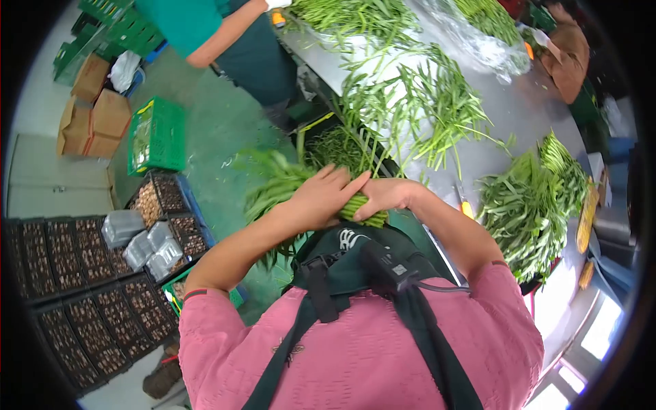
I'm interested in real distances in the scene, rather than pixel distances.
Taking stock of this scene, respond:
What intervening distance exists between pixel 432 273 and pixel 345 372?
24.9 cm

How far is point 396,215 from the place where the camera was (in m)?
1.31

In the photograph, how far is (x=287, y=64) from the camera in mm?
773

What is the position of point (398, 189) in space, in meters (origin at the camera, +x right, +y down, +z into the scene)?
(0.138, -0.015, 0.374)

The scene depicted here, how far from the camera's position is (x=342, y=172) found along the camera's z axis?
1.512 feet

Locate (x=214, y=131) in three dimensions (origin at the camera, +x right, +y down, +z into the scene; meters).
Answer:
(-0.922, -0.560, 1.537)

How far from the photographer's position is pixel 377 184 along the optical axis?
1.275 feet

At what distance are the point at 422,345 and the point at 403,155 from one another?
49.0cm

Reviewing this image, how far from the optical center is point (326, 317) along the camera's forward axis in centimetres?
20.4

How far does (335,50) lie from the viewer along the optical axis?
0.56 metres

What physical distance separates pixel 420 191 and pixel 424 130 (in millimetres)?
278

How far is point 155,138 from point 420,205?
1827 mm

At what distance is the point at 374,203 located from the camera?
15.26 inches

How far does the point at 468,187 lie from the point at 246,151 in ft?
4.74

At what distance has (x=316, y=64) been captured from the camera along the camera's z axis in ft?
2.17

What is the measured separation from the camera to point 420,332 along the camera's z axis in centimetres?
15.9

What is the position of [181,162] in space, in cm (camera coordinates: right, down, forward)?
(-128.9, -32.2, 156.5)

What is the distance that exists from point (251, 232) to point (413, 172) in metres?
0.44
